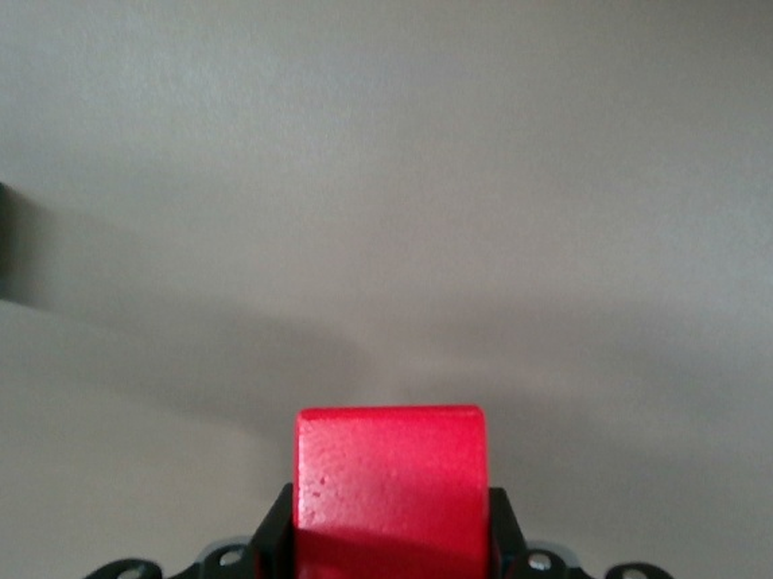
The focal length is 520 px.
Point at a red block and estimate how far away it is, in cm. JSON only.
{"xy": [391, 481], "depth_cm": 13.9}
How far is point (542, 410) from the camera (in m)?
0.27
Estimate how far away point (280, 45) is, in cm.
23.2
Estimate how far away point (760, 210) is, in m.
0.25
